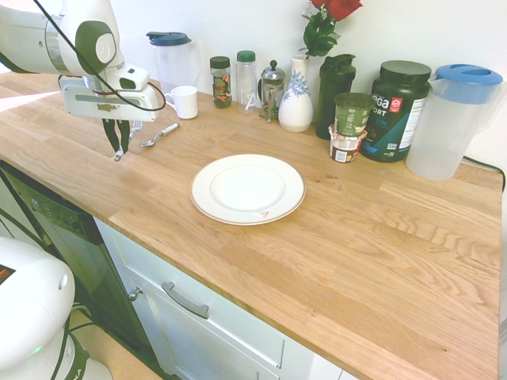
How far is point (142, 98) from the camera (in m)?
0.67
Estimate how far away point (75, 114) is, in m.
0.70
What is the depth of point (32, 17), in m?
0.50
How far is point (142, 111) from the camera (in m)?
0.69
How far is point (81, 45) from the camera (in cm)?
50.4
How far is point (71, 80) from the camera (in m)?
0.67
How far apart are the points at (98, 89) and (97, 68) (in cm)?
10.4
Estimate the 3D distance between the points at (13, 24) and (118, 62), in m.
0.17
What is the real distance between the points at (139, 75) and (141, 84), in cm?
2.6
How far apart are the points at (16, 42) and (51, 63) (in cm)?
5.3
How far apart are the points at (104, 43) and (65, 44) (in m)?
0.07
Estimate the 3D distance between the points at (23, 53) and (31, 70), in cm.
3.9
